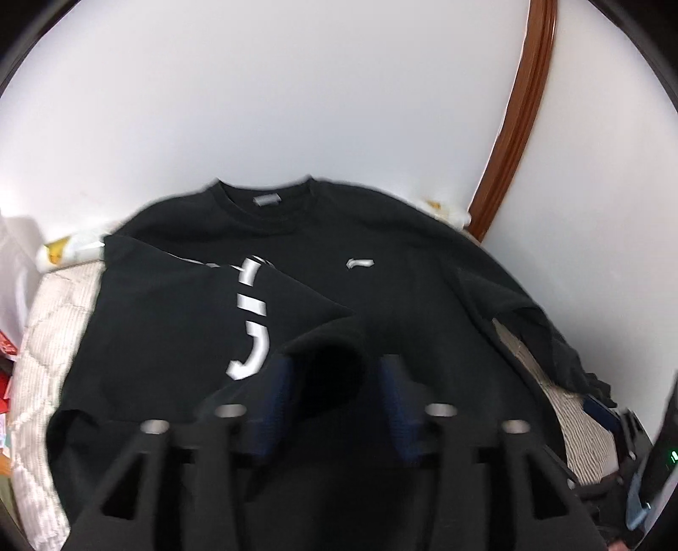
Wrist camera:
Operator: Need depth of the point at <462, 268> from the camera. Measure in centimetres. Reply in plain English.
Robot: The camera is separated from the point at <462, 268> by 33.4 cm.
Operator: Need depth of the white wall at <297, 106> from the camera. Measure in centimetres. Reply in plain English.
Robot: The camera is separated from the white wall at <297, 106> by 31.6 cm.
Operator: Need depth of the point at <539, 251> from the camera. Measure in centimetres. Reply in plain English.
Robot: The camera is separated from the point at <539, 251> by 46.8 cm.
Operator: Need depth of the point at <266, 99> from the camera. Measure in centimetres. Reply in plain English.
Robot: The camera is separated from the point at <266, 99> by 29.3 cm.
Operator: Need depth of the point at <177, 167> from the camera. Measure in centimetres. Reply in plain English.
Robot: The camera is separated from the point at <177, 167> by 31.0 cm.
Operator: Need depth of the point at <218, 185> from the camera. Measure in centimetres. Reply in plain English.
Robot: The camera is separated from the point at <218, 185> by 33.6 cm.
